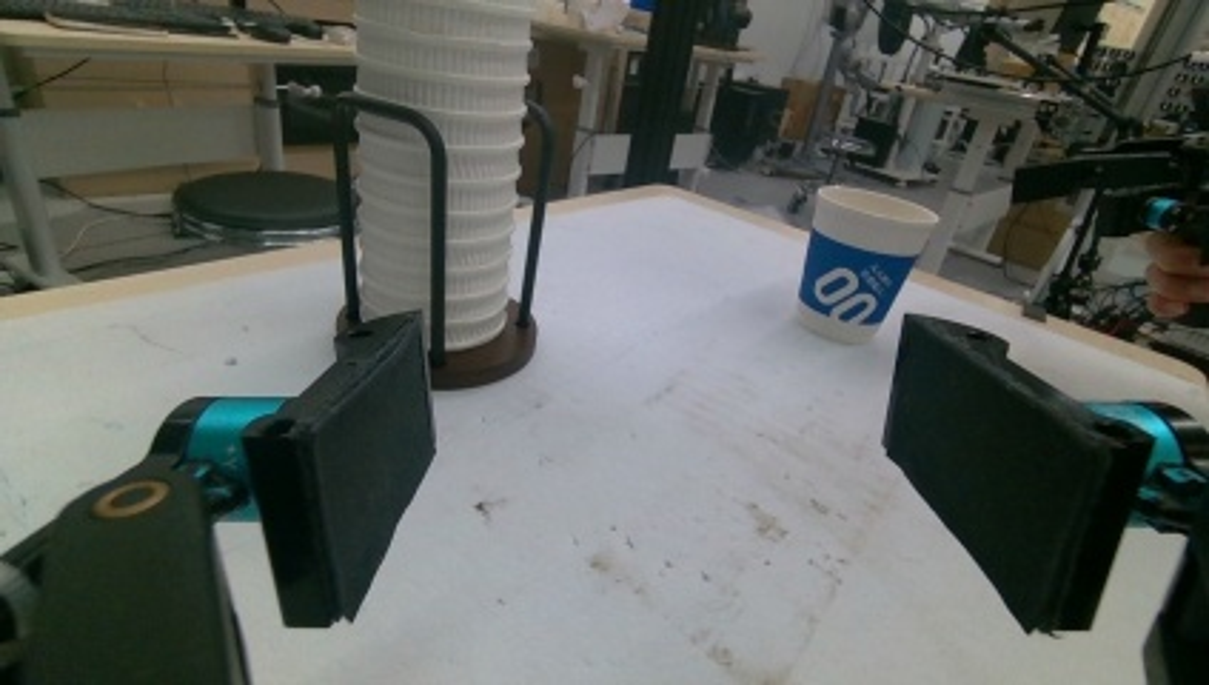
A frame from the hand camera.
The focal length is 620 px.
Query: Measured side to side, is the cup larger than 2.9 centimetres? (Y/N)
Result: Y
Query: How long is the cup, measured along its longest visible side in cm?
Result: At its longest, the cup measures roughly 10.8 centimetres.
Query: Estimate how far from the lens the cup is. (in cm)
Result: The depth of the cup is 38.3 centimetres.
